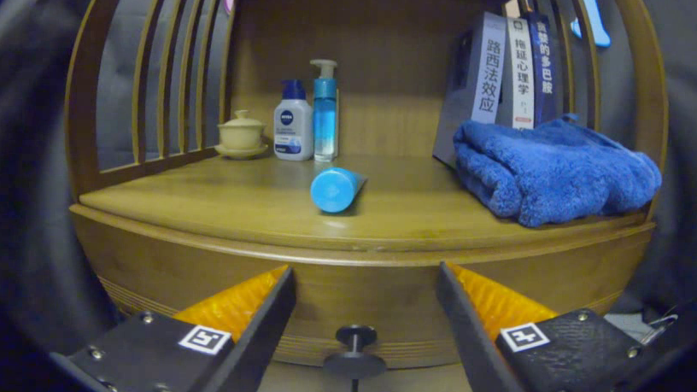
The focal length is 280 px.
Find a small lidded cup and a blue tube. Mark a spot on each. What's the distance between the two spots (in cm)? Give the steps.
Small lidded cup: pixel (242, 134), depth: about 40.3 cm
Blue tube: pixel (337, 188), depth: about 19.6 cm
Difference in the image plane: about 19.2 cm
Depth difference = 40.3 - 19.6 = 20.7 cm
Distance = sqrt(difference in the image plane^2 + depth difference^2) = sqrt(19.2^2 + 20.7^2) = 28.2 cm
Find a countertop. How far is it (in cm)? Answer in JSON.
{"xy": [227, 205], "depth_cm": 20.0}
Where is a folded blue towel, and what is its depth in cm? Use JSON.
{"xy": [553, 171], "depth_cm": 16.2}
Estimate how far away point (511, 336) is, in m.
0.065
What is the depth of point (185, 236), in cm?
15.1
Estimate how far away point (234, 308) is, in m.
0.093
